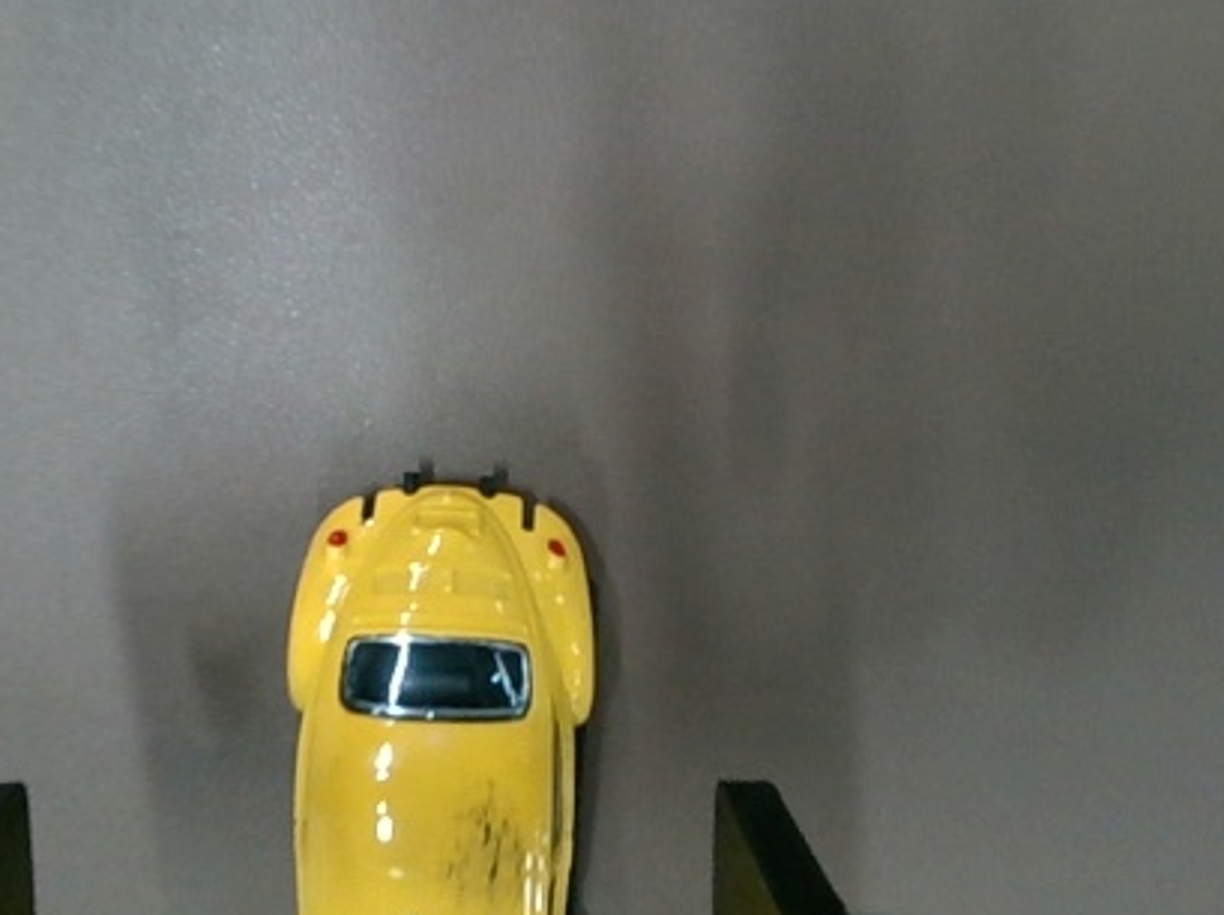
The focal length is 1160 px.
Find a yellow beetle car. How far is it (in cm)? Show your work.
Position in the image: (444, 605)
Opposite edges: (298, 771), (573, 775)
Size in the image = √((573 − 298)² + (775 − 771)²) = 275 px
Physical size ≈ 3.8 cm
Distance from the camera = focal length × physical size ÷ size in the image = 1160 × 3.8 ÷ 275 = 16.0 cm
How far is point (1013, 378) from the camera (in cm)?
17.0
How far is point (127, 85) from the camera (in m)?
0.17
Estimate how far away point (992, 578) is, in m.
0.17
